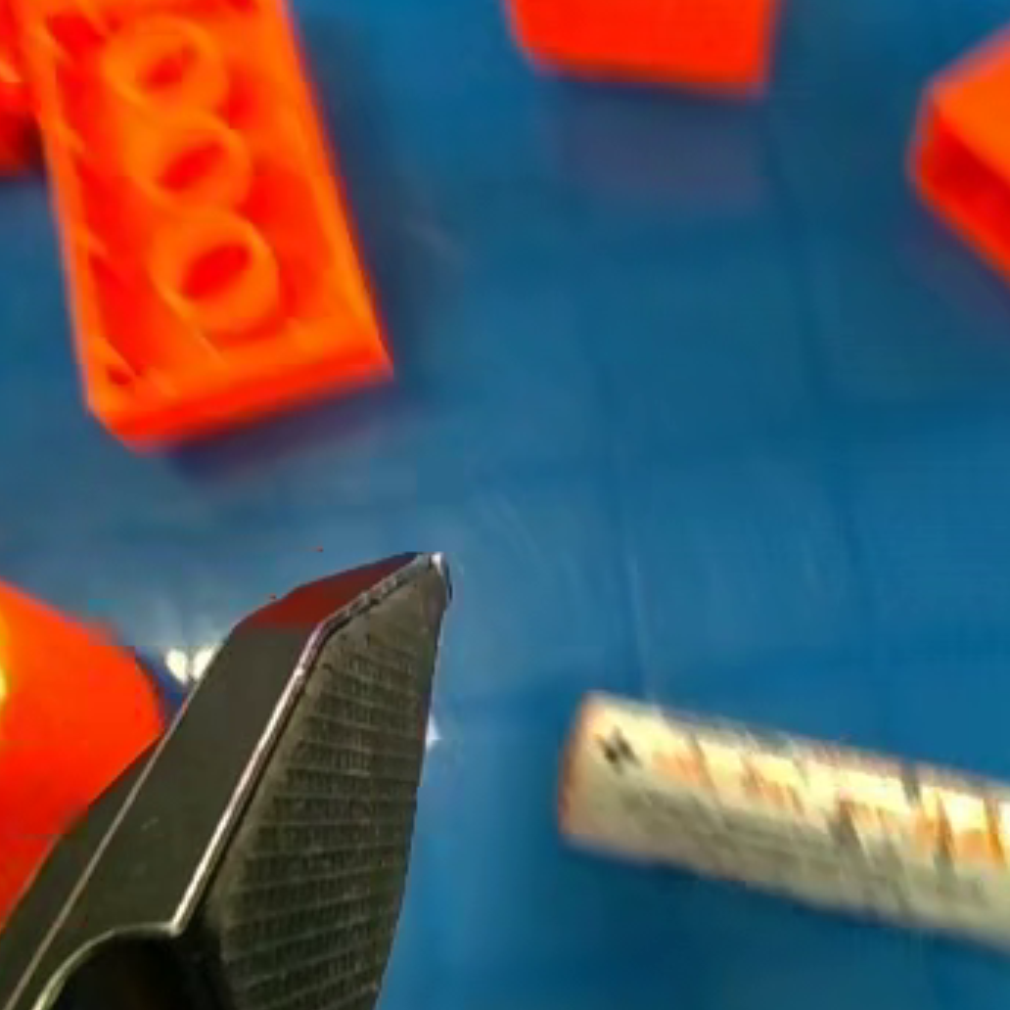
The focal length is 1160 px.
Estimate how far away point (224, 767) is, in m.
0.07
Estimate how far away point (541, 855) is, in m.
0.12
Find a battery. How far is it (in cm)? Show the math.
Position in the image: (820, 829)
Edge pixels: (806, 903), (844, 746)
Apparent span = sqrt((844 - 806)^2 + (903 - 746)^2) = 162 px
Real span ≈ 1.6 cm
Depth = focal length * real span / apparent span = 1160 * 1.6 / 162 = 11.5 cm
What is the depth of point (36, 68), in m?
0.14
